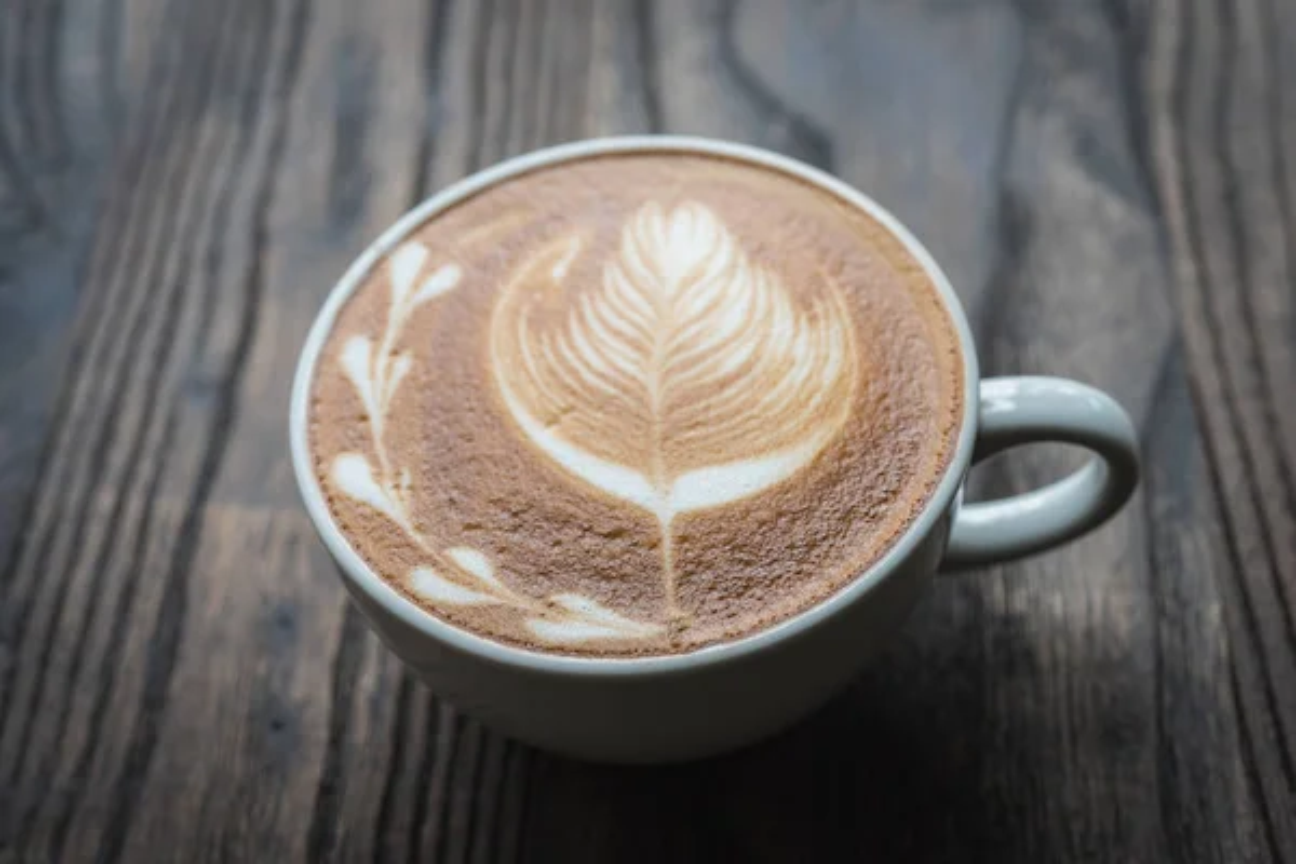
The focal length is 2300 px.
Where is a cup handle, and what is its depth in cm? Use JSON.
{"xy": [1059, 497], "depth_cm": 36.7}
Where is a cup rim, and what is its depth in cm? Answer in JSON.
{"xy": [621, 662], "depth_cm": 31.9}
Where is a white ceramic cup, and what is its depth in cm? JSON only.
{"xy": [783, 649], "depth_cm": 32.2}
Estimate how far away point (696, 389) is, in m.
0.351
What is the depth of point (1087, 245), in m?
0.437
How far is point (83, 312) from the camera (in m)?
0.439
